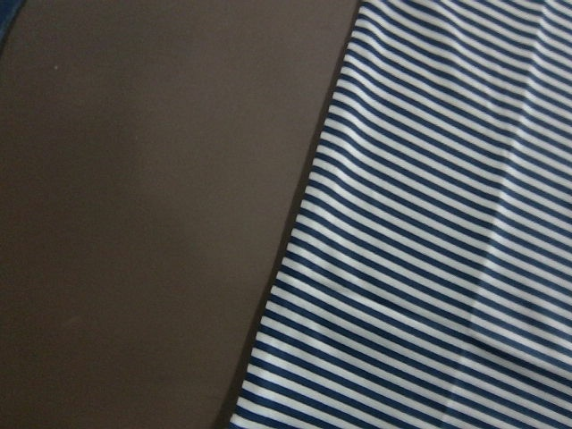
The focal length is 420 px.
**Range to point (375,409)?**
0.173 metres

**Range to point (244,109)?**
0.181 metres

**Range to point (290,87)?**
0.184 metres

**Range to point (12,412)?**
0.161 metres

